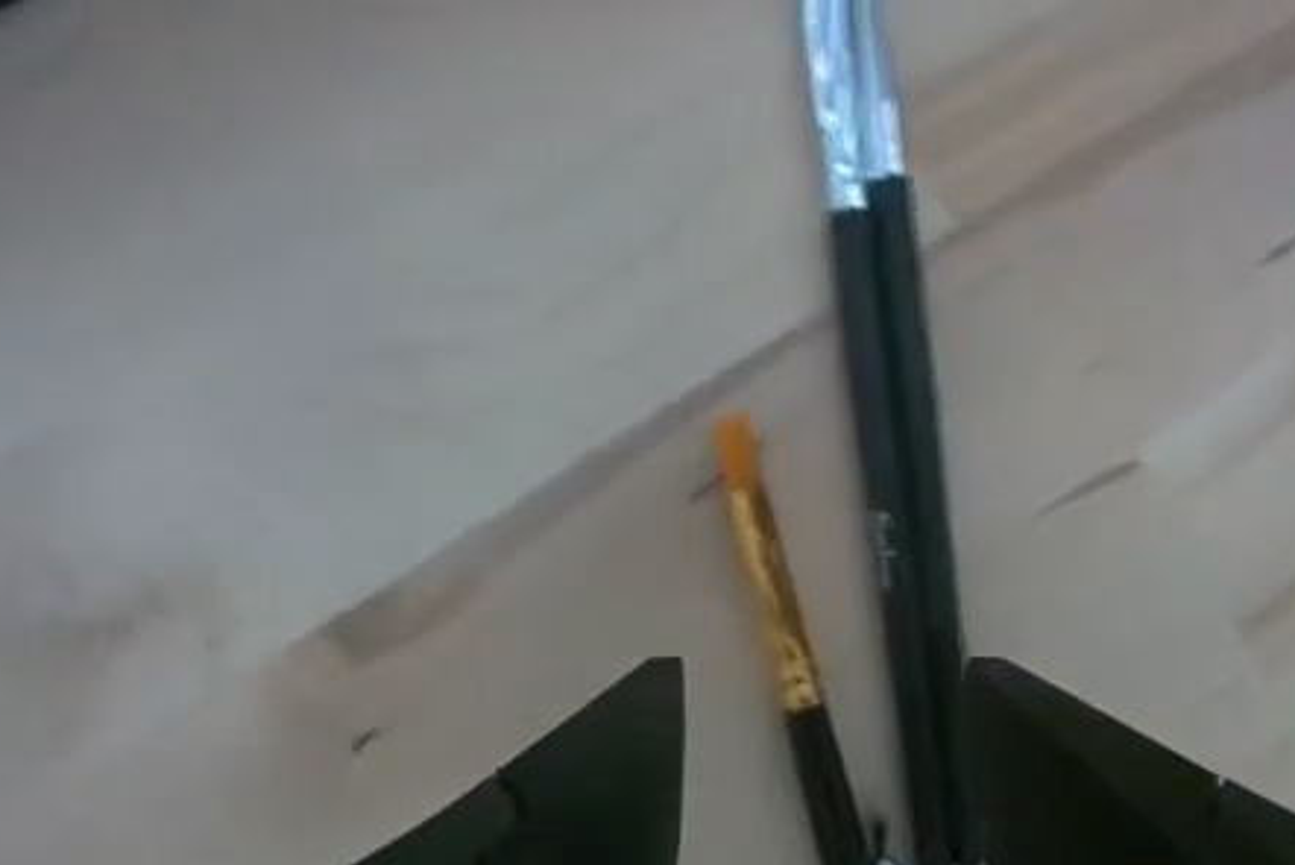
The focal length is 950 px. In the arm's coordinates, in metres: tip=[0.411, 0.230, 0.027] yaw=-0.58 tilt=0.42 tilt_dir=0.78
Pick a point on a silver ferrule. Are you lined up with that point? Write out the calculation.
Silver ferrule: at (842, 124)
Going straight down, the gripper lands at: (804, 678)
Error right in the image: about 0.006 m
Error up in the image: about 0.083 m
Image right, in the arm's axes = (cos(yaw), sin(yaw)) = (cos(-0.58), sin(-0.58)) = (0.836, -0.548)
Image up, in the arm's axes = (-sin(yaw), cos(yaw)) = (0.548, 0.836)
Move = error right * image right + error up * image up = 0.006 * (0.836, -0.548) + 0.083 * (0.548, 0.836) = (0.051, 0.066) m
New position = tip + move = (0.411, 0.230) + (0.051, 0.066) = (0.462, 0.296) m
Distance to move = sqrt(0.051^2 + 0.066^2) = 0.083 m
Lined up (within 0.02 m)? 0.083 >= 0.02, so no
